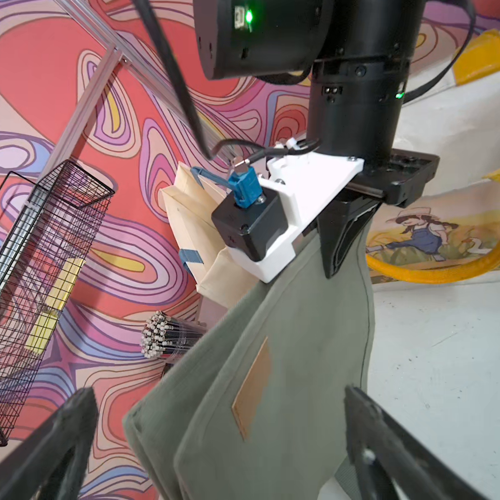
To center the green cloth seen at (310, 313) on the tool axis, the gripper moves 7.2 centimeters to the right and 5.2 centimeters down.
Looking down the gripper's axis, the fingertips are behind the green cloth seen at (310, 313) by 10.6 centimeters.
